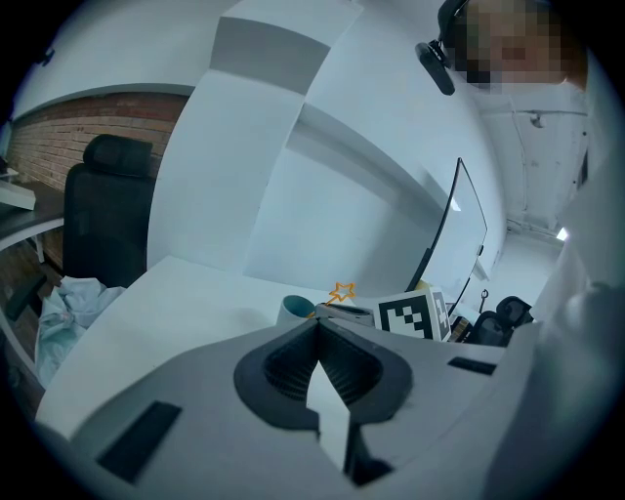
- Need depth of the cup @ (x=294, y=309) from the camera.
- The cup @ (x=294, y=309) sits about 0.332 m away.
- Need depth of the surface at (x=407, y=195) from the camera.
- The surface at (x=407, y=195) sits about 0.879 m away.
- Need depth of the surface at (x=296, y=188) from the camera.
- The surface at (x=296, y=188) sits about 0.668 m away.
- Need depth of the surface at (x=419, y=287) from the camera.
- The surface at (x=419, y=287) sits about 0.663 m away.
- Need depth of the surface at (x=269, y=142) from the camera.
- The surface at (x=269, y=142) sits about 0.418 m away.
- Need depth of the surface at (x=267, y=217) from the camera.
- The surface at (x=267, y=217) sits about 0.666 m away.
